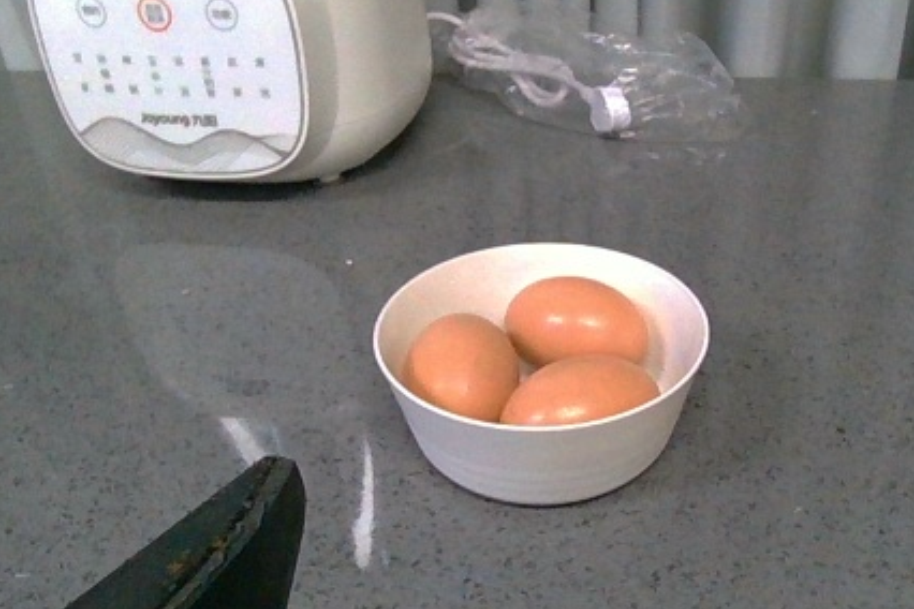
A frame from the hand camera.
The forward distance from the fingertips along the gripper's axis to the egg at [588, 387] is 150 millimetres.
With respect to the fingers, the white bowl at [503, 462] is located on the left.
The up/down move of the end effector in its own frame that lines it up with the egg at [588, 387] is 97 millimetres down.
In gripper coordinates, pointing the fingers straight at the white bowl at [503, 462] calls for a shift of 28 millimetres left and 115 millimetres down.
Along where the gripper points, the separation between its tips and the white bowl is 133 millimetres.
